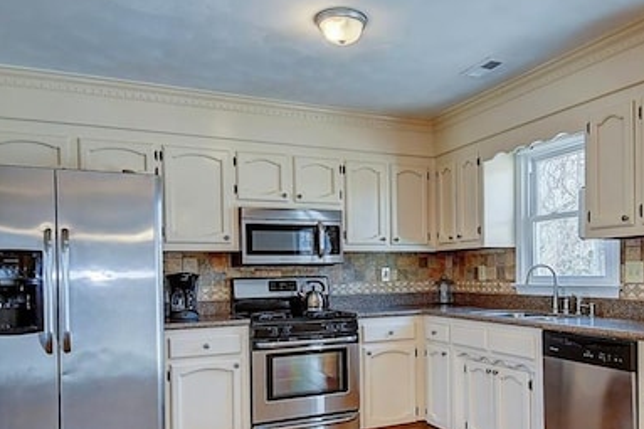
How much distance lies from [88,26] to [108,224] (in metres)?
1.01

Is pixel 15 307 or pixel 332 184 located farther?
pixel 332 184

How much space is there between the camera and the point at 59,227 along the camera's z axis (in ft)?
10.8

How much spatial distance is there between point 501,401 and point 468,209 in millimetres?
1523

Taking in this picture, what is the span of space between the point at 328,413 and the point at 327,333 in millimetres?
540

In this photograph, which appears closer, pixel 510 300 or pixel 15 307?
pixel 15 307

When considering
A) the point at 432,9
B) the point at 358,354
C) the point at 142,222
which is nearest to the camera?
the point at 432,9

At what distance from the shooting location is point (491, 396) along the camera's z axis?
3467 mm

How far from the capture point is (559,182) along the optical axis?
3889 millimetres

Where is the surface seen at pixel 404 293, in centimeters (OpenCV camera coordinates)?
(71, 68, 492)

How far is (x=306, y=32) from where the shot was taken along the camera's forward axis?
3.16 m

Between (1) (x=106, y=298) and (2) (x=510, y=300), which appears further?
(2) (x=510, y=300)

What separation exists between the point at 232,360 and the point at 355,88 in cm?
198

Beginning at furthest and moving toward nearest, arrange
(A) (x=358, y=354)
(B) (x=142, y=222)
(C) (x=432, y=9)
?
(A) (x=358, y=354), (B) (x=142, y=222), (C) (x=432, y=9)

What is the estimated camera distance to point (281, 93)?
4197 millimetres

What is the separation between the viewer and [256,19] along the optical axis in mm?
3010

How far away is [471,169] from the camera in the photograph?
14.2ft

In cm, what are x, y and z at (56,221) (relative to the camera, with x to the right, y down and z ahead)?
(-138, 5, 328)

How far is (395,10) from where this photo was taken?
2.87 m

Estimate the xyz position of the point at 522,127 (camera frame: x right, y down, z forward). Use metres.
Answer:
(1.31, -0.57, 3.77)

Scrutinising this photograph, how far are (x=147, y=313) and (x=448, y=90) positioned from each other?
2.43m

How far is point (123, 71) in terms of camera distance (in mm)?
3830

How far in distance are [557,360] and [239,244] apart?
2.27 m
